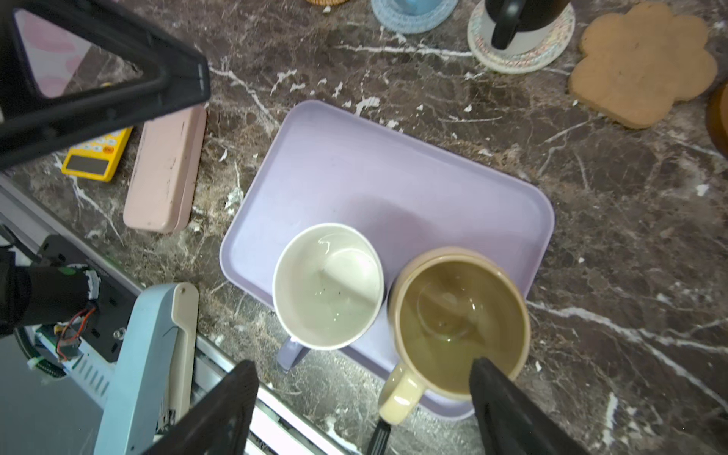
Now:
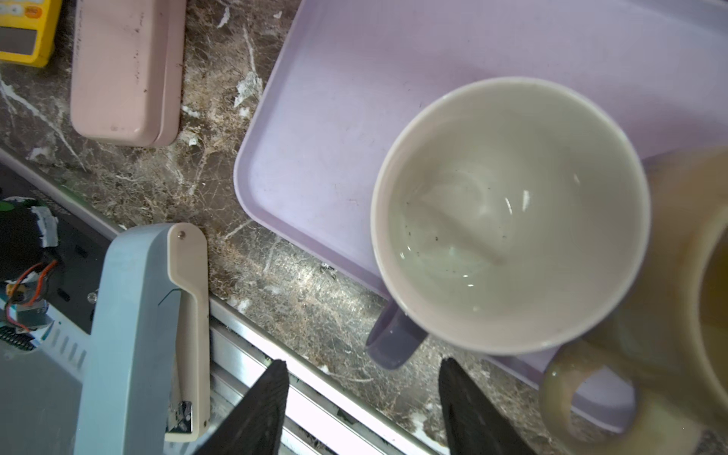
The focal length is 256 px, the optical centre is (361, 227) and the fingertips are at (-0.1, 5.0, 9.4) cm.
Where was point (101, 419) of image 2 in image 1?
[118, 412]
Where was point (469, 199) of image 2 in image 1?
[355, 269]
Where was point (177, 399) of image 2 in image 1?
[166, 407]
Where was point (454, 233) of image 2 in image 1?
[348, 289]
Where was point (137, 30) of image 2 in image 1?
[171, 168]
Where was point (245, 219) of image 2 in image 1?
[225, 280]
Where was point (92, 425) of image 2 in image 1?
[111, 417]
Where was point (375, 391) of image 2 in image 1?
[302, 401]
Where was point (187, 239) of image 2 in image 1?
[186, 293]
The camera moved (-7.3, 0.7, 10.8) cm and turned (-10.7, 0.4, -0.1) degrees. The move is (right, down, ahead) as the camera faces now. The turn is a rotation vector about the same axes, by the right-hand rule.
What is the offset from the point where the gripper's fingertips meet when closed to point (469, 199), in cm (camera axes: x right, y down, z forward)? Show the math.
In image 1: (355, 269)
Lens distortion: small
Corrected for the turn = (355, 269) rotated by (10.7, -0.4, 0.1) degrees = (353, 221)
Disparity in x = 353 - 469 = -116 px
Pixels from centre = 353 - 361 = -8 px
Depth = (focal length * move right - pixels from centre * move ahead) / disparity = (256 * (-7.3) - (-8) * 10.8) / (-116) = (-1868.8 - (-86.4)) / (-116) = -1782.4 / (-116) = 15.4 cm
Right of the camera ~ 6.5 cm
Down from the camera ~ -1.5 cm
From the fingertips = (right, down, depth) - fingertips = (6.5, -1.5, 15.4) - (-0.1, 5.0, 9.4) = (6.6, -6.5, 6.0) cm
If I closed now, would that point be between the fingertips? no
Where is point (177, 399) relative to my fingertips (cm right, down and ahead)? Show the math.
In image 1: (166, 407)
Lens distortion: small
Corrected for the turn = (166, 407) rotated by (10.7, -0.4, 0.1) degrees = (183, 344)
Disparity in y = 344 - 399 = -55 px
Pixels from centre = 344 - 227 = 117 px
Depth = (focal length * move down - pixels from centre * move ahead) / disparity = (256 * 0.7 - 117 * 10.8) / (-55) = (179.2 - 1263.6) / (-55) = -1084.4 / (-55) = 19.7 cm
Right of the camera ~ -14.2 cm
Down from the camera ~ 12.5 cm
From the fingertips = (right, down, depth) - fingertips = (-14.2, 12.5, 19.7) - (-0.1, 5.0, 9.4) = (-14.1, 7.5, 10.3) cm
If I closed now, would that point be between the fingertips? no
